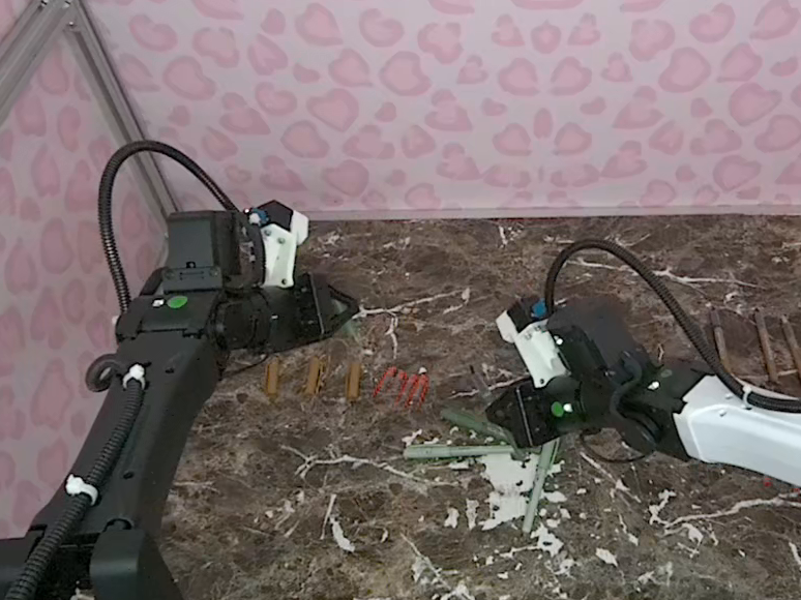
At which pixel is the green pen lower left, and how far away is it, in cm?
(416, 450), 96.5 cm
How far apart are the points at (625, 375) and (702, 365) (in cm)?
7.1
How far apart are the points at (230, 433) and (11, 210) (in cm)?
36.5
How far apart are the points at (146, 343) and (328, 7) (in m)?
0.589
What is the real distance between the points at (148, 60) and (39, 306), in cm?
36.0
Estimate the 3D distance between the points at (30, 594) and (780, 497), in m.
0.783
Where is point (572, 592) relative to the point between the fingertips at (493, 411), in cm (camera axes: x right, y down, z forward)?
8.9, 19.9, -1.5
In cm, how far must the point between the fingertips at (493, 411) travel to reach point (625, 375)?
22.1
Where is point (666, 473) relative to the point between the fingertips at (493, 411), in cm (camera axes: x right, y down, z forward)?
21.3, 8.9, 7.5
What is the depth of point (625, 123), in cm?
114.2
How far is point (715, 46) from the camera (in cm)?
104.5
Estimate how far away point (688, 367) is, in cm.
67.2
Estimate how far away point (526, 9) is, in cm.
100.6
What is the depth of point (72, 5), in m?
0.953
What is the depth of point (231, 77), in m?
1.076
